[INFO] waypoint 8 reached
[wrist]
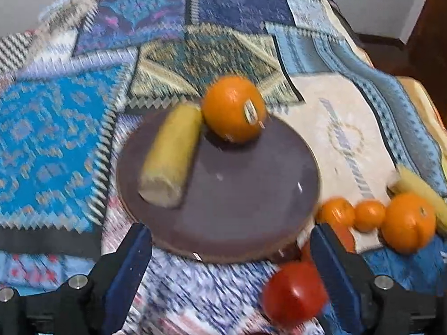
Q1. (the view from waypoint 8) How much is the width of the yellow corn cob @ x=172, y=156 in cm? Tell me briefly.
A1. Close to 4.0 cm.

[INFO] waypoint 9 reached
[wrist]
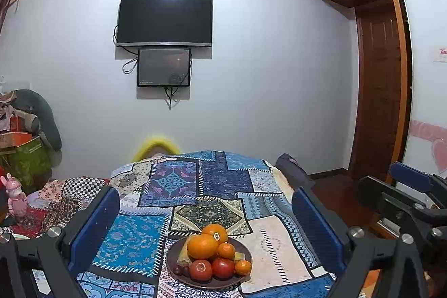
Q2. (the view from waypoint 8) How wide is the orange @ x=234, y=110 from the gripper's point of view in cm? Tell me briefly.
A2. I'd estimate 6.5 cm.

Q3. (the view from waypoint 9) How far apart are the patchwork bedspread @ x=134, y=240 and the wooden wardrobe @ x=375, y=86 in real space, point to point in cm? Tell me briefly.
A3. Roughly 242.3 cm.

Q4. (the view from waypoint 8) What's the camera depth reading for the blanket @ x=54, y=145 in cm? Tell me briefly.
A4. Approximately 26.1 cm.

